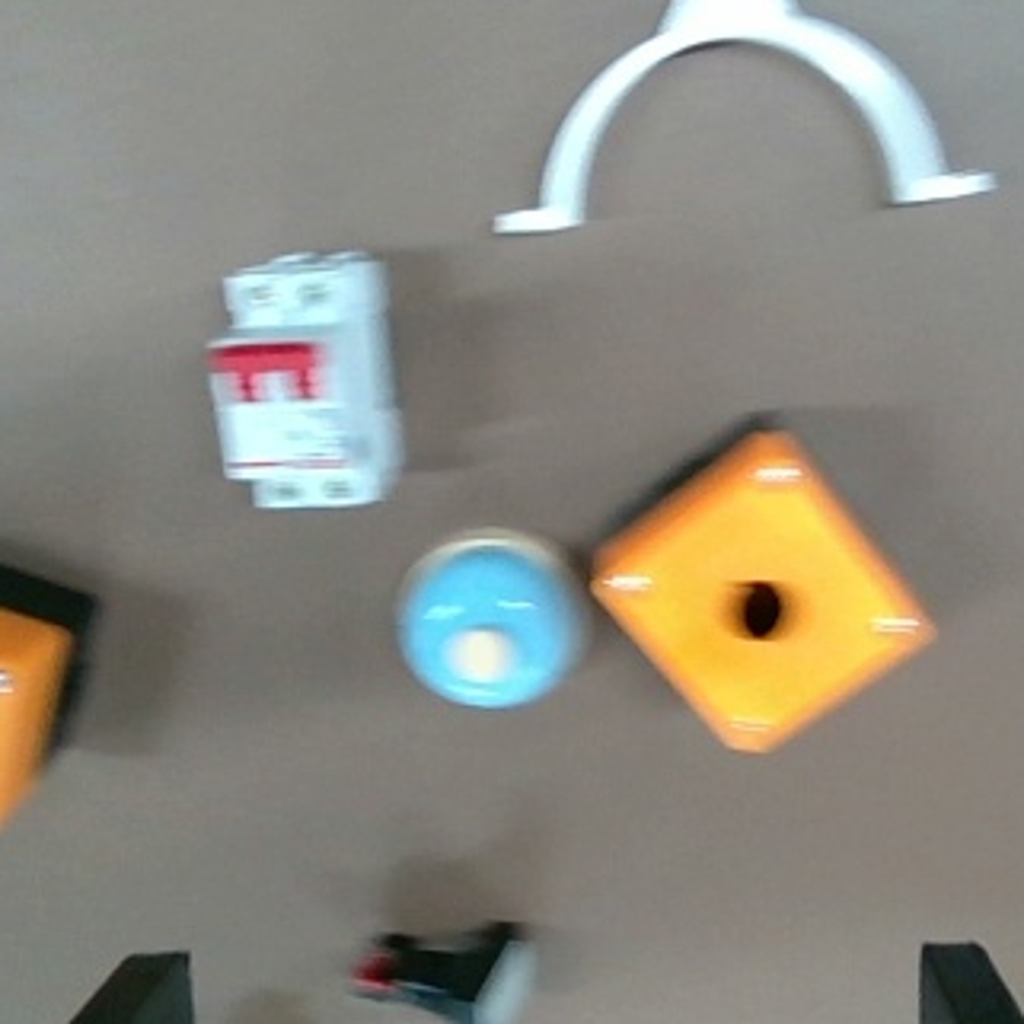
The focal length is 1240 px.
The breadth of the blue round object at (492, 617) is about 2.6 inches.
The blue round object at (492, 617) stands 1.5 inches high.
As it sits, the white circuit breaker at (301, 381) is 2.7 inches tall.
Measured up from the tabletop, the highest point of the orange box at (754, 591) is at 2.6 inches.
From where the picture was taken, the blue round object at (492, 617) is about 16.8 inches away.
